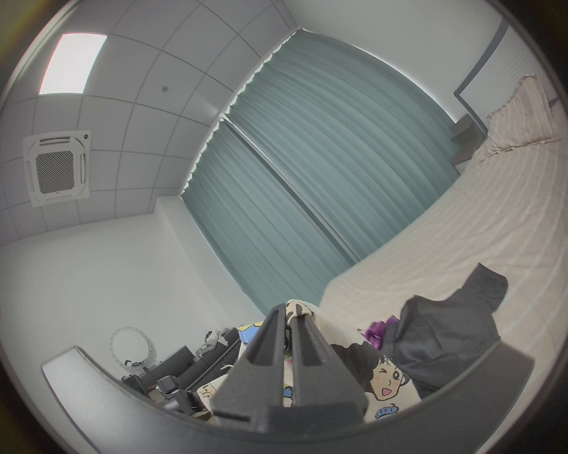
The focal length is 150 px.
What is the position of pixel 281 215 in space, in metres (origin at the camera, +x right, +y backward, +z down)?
(-0.026, -1.719, -0.127)

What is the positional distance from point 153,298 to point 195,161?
2143mm

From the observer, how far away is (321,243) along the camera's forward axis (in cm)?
157.7

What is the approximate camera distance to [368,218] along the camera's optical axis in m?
1.338

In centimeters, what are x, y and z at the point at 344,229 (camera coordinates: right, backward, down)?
(59.6, -145.0, 2.2)

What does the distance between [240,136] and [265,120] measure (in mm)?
403

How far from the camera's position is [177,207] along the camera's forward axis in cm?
230.1

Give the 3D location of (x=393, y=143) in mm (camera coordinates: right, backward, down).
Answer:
(1012, -1110, -766)

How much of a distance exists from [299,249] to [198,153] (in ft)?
7.028

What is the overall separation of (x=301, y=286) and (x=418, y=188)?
63.79 inches

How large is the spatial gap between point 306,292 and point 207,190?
2.022 meters

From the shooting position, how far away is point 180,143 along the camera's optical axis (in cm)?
174.6

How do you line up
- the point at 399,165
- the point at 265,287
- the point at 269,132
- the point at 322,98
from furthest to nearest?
the point at 265,287 > the point at 269,132 > the point at 322,98 > the point at 399,165

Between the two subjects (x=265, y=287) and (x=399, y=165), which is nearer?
(x=399, y=165)

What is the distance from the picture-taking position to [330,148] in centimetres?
136.7

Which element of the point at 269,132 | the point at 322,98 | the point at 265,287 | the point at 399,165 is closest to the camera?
the point at 399,165

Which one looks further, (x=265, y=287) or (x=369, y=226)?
(x=265, y=287)

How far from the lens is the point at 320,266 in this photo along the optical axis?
162.8 cm

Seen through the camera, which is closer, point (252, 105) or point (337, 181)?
point (337, 181)

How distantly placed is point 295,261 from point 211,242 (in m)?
1.422

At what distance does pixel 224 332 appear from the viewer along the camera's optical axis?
1746mm

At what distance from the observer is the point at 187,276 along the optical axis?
1.996 metres

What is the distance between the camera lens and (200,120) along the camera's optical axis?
1.681m
